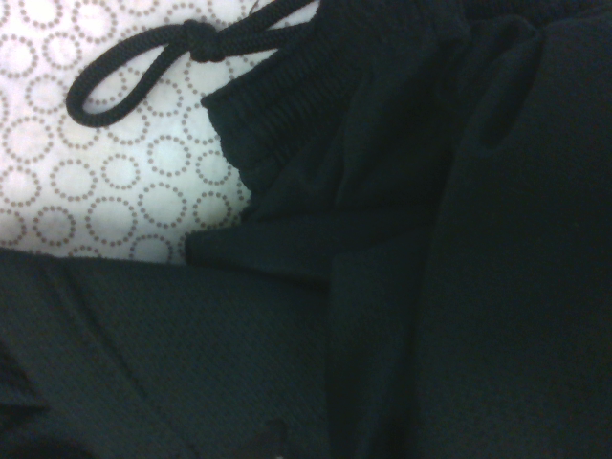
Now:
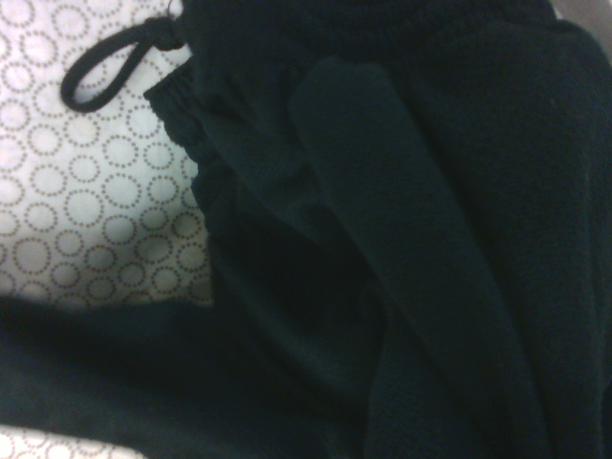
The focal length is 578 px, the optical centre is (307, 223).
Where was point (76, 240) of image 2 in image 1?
hidden
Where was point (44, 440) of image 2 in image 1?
out of view
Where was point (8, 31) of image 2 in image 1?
out of view
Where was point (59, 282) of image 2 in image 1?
hidden
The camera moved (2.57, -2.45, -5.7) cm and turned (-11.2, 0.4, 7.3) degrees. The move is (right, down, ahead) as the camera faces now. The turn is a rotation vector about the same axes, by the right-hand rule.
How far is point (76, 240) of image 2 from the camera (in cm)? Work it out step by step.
Match in image 1: hidden, so can't triangulate
Estimated depth ≈ 26.1 cm
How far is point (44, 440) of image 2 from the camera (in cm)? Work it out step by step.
Match in image 1: out of view, so can't triangulate
Estimated depth ≈ 27.7 cm
